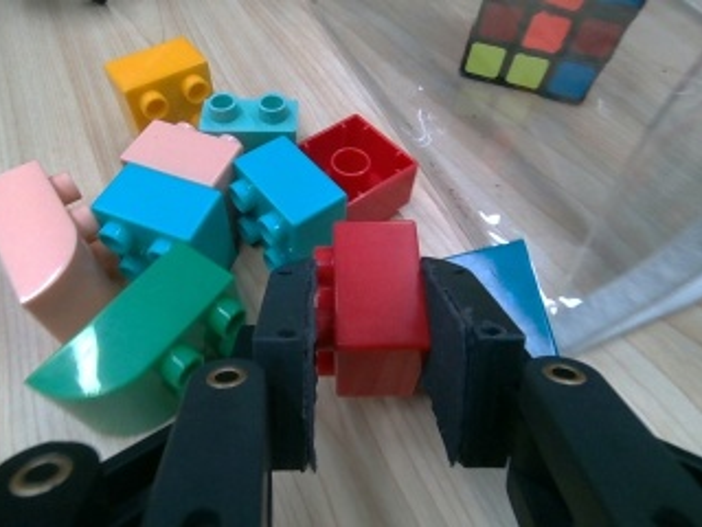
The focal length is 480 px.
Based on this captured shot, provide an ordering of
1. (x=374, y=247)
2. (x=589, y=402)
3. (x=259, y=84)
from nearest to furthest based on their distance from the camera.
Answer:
(x=589, y=402)
(x=374, y=247)
(x=259, y=84)

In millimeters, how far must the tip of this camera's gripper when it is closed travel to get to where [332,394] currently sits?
37

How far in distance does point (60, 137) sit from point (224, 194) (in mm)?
95

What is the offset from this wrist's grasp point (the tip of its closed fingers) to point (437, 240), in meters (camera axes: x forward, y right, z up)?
(0.055, 0.026, 0.017)

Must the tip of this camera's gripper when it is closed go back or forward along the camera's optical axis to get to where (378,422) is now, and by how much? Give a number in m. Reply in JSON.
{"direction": "forward", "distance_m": 0.019}

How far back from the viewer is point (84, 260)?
124 millimetres

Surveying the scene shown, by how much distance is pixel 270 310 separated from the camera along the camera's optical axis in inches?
3.15

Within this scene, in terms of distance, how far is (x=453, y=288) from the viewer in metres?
0.088

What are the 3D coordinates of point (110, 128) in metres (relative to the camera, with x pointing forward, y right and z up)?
(0.189, -0.098, 0.055)

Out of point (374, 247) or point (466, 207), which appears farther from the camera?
point (466, 207)

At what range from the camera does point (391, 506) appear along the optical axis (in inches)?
4.71

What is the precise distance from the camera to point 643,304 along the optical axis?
0.131 meters

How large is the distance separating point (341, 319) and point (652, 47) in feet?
0.801

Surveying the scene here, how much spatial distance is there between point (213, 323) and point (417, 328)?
5.3 cm

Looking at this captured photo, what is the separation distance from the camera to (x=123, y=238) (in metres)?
0.127

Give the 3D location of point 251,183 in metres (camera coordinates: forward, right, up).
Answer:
(0.137, -0.029, 0.023)

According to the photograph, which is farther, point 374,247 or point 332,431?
point 332,431

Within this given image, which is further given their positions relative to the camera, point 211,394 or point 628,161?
point 628,161

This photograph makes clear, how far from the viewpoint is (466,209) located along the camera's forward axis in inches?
6.94

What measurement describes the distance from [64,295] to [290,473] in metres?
0.074

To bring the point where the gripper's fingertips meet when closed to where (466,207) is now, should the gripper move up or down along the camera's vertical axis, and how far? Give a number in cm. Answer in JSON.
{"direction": "up", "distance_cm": 2.9}

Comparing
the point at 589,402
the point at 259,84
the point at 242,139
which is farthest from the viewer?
the point at 259,84

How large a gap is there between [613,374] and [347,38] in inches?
7.34

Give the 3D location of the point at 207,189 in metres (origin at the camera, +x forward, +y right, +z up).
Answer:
(0.132, -0.040, 0.021)

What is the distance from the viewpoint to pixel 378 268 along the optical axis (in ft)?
0.324

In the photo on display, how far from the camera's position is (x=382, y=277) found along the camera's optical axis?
98mm

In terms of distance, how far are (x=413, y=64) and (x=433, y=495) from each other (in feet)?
0.600
